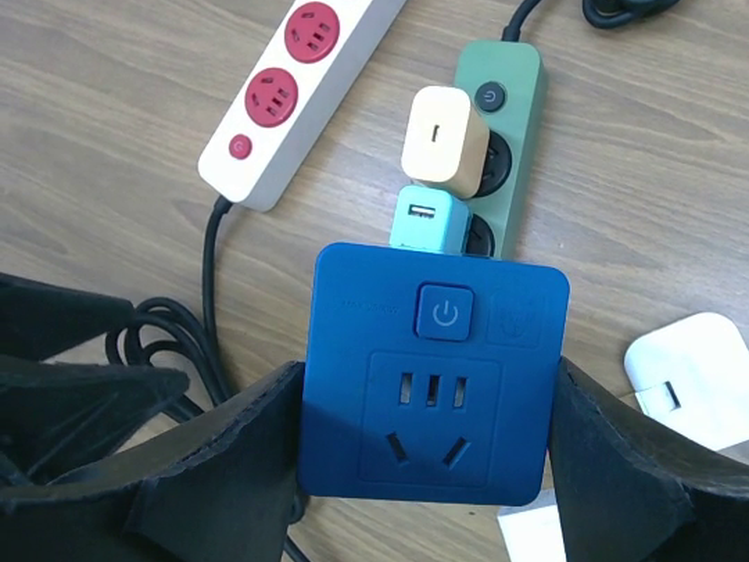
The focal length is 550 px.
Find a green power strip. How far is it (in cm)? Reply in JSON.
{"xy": [501, 74], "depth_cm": 28.6}
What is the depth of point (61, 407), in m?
0.239
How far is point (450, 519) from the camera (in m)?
0.318
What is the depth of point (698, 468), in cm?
7.6
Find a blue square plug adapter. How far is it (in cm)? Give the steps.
Position in the image: (436, 347)
Opposite edges: (420, 499), (445, 254)
Size in pixels = √((445 - 420)² + (499 - 254)²) = 246 px
Real size ≈ 5.7 cm
Distance from the camera = focal length · real size / size in pixels = 550 · 5.7 / 246 = 12.7 cm
